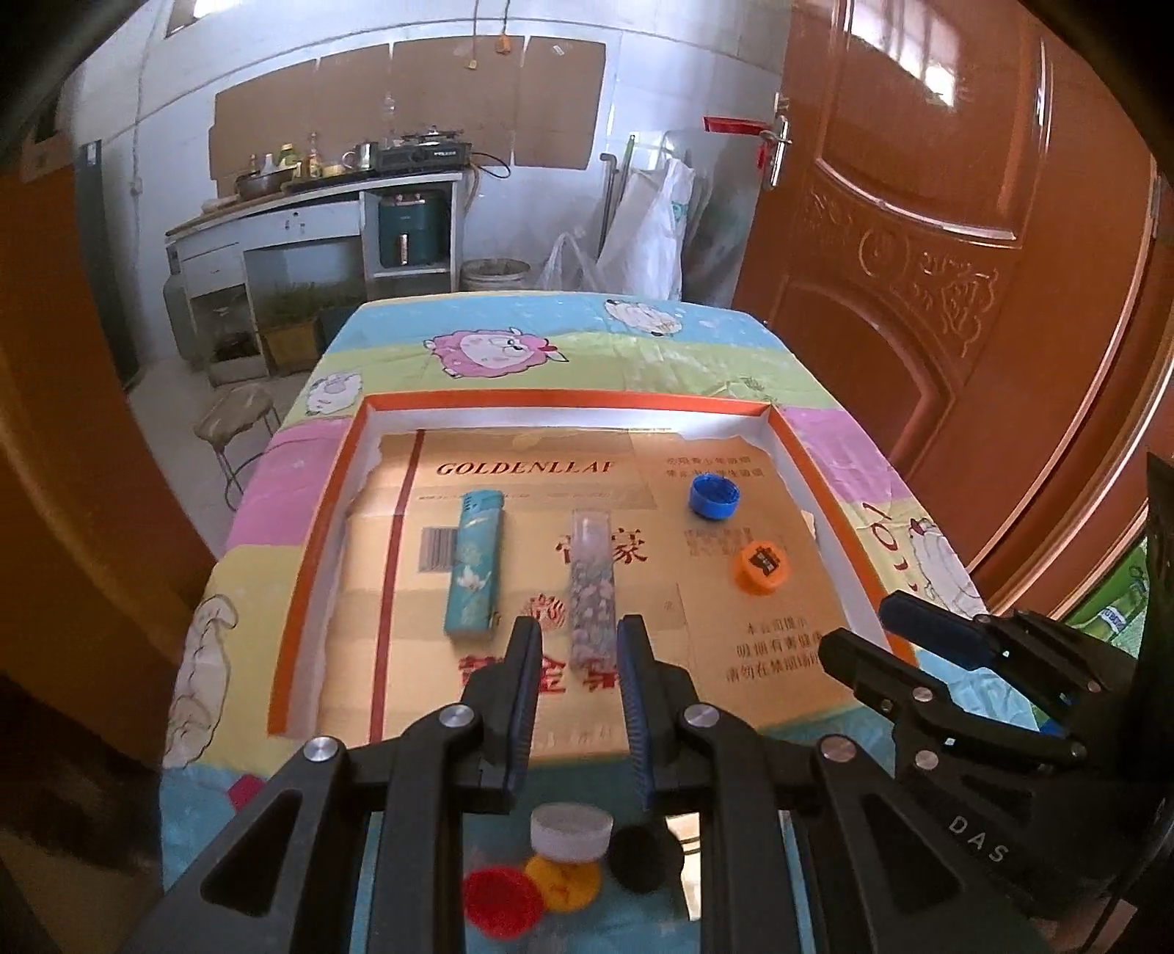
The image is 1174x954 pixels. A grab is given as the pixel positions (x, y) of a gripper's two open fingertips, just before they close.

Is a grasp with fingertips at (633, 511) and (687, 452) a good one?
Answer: No

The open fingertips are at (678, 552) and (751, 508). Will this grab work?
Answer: No

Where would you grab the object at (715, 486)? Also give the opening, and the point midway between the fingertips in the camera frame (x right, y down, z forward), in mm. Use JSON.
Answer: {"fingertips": [[671, 487], [749, 520]], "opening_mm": 53, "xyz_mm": [78, -6, 271]}

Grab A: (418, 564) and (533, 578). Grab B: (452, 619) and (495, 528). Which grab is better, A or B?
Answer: A

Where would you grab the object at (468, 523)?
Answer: [[434, 561], [519, 566]]

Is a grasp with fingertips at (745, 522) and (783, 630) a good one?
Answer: No

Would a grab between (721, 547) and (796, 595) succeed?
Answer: Yes

